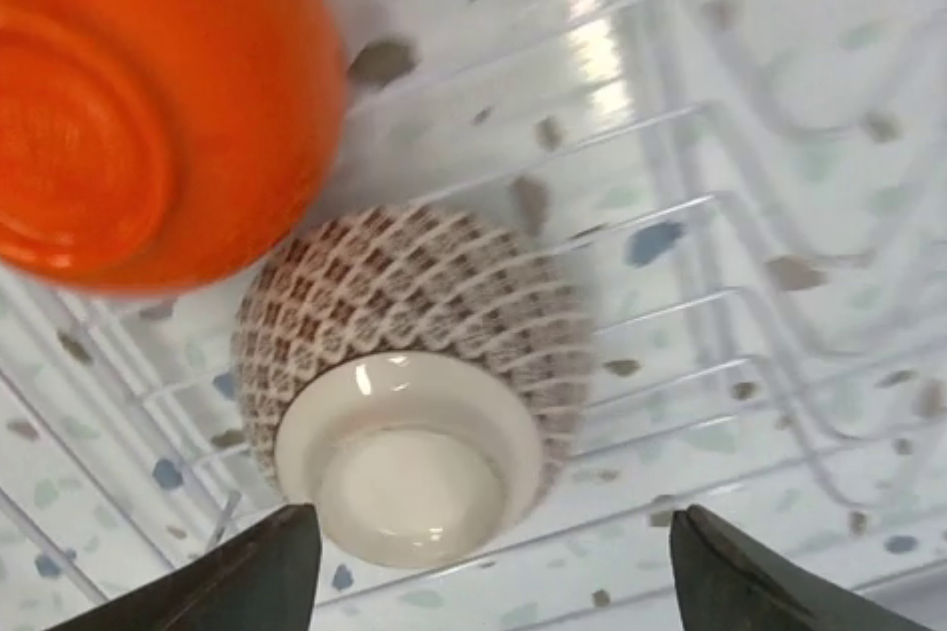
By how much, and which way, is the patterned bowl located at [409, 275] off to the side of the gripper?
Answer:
0.9 inches to the left
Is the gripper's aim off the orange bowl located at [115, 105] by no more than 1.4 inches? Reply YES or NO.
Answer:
NO
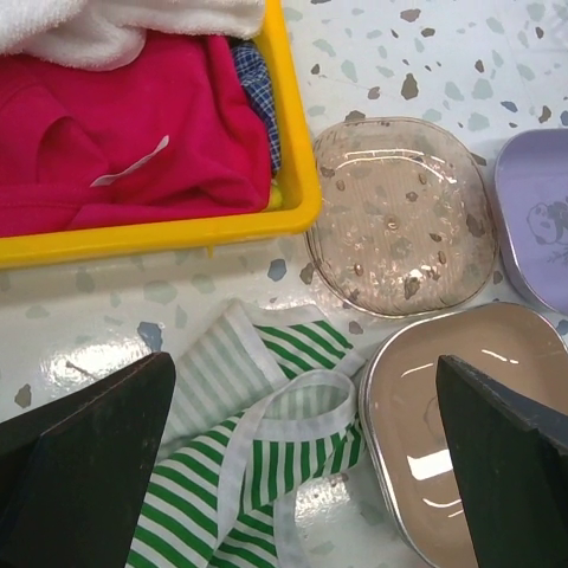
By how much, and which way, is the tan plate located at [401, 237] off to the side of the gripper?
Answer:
2.4 inches to the right
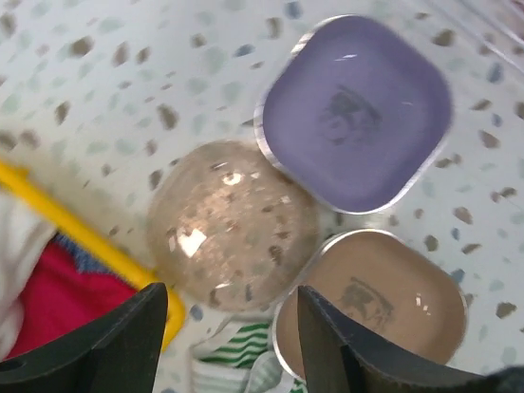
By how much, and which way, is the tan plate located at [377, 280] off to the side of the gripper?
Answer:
4.9 inches to the right
